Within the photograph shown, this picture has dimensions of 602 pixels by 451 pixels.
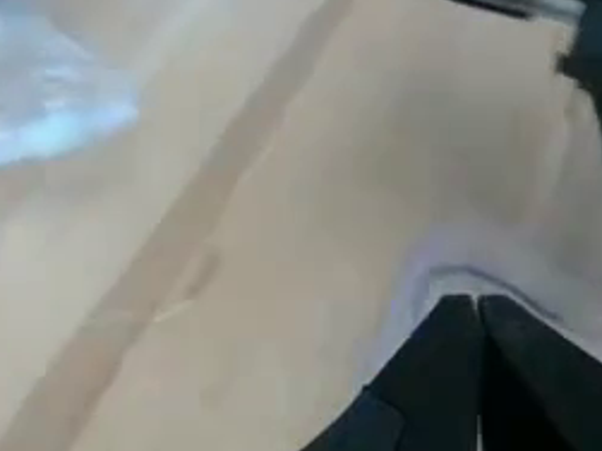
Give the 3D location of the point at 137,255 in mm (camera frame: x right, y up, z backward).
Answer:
(-47, -9, -234)

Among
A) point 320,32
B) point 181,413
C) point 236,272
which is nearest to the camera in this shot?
point 181,413

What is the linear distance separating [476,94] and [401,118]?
0.032 m

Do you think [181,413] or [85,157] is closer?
[181,413]

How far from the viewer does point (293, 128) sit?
0.859ft

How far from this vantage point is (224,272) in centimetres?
23.5

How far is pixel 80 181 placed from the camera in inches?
9.59

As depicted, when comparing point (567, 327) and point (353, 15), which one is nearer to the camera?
point (567, 327)

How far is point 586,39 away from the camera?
18.5cm

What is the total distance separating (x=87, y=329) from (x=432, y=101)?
0.452ft

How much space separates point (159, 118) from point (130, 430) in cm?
9.9

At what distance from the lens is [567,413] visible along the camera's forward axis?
0.067 meters

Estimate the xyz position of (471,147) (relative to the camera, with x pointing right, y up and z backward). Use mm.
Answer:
(60, 27, -267)

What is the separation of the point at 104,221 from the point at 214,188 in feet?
0.112

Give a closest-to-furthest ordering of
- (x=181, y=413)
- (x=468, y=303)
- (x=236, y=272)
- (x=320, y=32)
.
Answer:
(x=468, y=303), (x=181, y=413), (x=236, y=272), (x=320, y=32)

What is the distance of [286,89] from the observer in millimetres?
269

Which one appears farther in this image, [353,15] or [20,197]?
[353,15]

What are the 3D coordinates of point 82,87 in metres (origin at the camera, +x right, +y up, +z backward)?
(-0.063, 0.040, -0.234)

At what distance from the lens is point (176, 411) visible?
215 mm

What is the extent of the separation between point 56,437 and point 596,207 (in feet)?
0.602

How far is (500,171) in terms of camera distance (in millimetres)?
263

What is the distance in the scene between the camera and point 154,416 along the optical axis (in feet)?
0.701
